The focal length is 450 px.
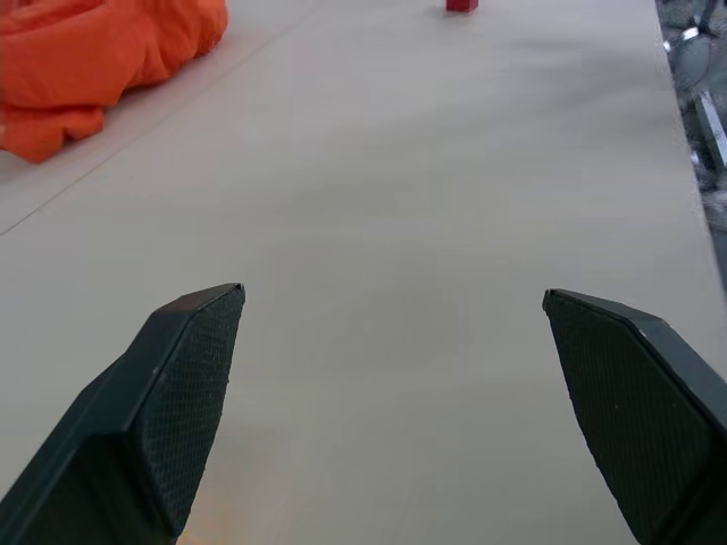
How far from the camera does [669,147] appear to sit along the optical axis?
29.6 cm

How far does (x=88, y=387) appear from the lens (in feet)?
0.204

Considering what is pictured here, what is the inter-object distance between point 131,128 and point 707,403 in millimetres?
455

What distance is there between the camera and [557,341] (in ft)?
0.319

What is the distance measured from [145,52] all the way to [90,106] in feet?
0.227

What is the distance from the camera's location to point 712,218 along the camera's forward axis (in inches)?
9.48

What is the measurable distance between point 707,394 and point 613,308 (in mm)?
23

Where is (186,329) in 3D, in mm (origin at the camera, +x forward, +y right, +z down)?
(71, -28, 9)

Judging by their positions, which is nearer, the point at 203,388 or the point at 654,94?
the point at 203,388

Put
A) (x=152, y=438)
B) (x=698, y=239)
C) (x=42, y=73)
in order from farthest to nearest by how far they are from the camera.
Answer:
(x=42, y=73) → (x=698, y=239) → (x=152, y=438)

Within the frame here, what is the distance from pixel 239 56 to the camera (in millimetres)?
501

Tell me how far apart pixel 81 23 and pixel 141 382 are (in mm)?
415

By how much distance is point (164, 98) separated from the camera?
17.51 inches

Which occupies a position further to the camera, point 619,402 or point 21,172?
point 21,172

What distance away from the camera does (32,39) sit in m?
0.329

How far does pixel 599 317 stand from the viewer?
79mm

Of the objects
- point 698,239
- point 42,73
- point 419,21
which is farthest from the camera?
point 419,21

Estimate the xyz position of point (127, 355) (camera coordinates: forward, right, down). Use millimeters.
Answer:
(66, -35, 12)

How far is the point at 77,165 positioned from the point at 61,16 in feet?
0.395

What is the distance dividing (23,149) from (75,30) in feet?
0.349

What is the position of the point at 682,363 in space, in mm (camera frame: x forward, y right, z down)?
(65, 47, 13)

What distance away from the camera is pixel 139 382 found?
2.41 inches

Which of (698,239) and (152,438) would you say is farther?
(698,239)
